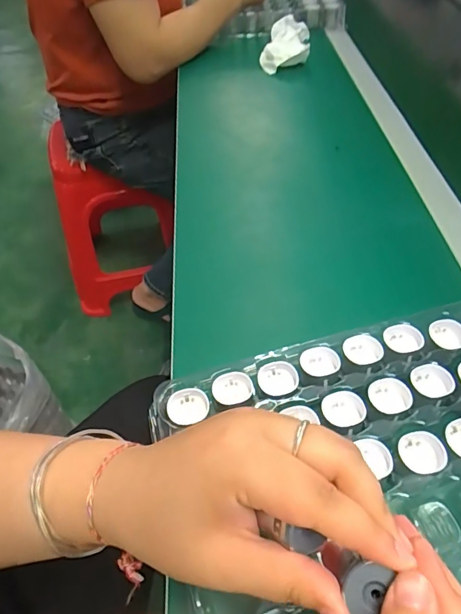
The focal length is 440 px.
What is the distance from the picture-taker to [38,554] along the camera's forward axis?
25.4 cm

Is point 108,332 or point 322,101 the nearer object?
point 322,101

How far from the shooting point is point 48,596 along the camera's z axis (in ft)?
1.27

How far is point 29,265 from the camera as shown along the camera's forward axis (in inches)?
61.98

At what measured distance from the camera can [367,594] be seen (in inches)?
6.65

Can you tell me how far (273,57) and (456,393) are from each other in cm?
66.2

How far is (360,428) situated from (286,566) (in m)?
0.14

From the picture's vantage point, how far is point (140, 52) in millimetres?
783

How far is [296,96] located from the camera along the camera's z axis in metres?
0.70

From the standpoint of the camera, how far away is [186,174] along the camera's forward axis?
0.57 m

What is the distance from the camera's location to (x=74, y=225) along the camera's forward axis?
117.0 centimetres

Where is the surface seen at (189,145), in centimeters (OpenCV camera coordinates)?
(-5.6, -22.2, 59.7)

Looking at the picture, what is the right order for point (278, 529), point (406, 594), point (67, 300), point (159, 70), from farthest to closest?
point (67, 300), point (159, 70), point (278, 529), point (406, 594)

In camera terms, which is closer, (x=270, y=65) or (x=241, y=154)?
(x=241, y=154)

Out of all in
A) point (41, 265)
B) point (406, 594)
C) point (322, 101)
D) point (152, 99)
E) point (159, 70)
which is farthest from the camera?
point (41, 265)

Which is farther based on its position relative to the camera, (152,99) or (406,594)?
(152,99)

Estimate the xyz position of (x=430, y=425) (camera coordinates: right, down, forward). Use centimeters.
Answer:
(13.8, 8.2, 30.1)

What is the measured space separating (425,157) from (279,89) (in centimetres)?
26.0

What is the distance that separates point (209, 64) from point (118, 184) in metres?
0.36

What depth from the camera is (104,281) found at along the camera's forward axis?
1297 millimetres

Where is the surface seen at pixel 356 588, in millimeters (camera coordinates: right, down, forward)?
(49, 110, 170)

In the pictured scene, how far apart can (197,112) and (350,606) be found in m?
0.64

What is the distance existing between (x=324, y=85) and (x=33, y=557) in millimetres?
756
